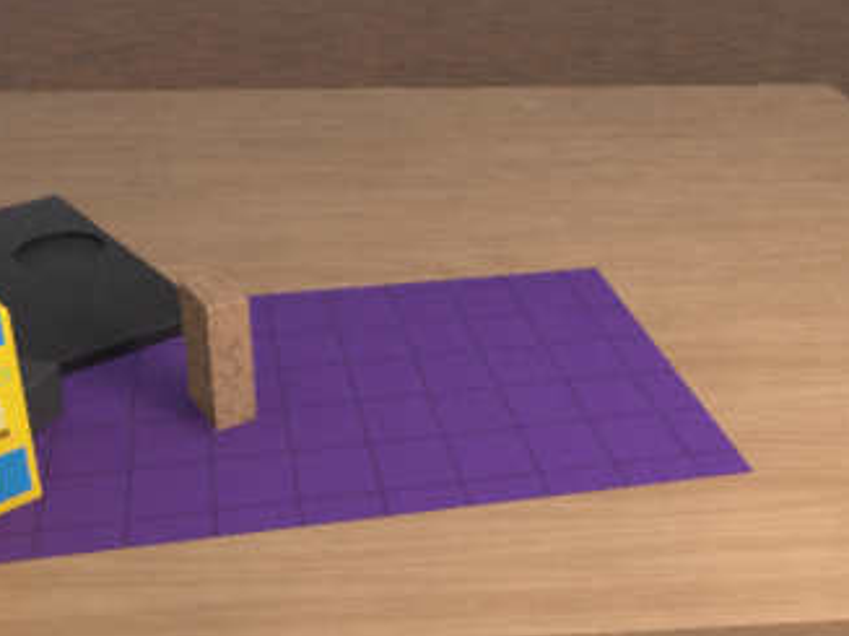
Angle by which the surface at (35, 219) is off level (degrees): 0°
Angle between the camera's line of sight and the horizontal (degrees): 29°
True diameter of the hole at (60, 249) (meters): 0.053 m
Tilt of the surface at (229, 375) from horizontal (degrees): 90°
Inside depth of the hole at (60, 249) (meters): 0.005 m
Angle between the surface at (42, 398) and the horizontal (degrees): 89°
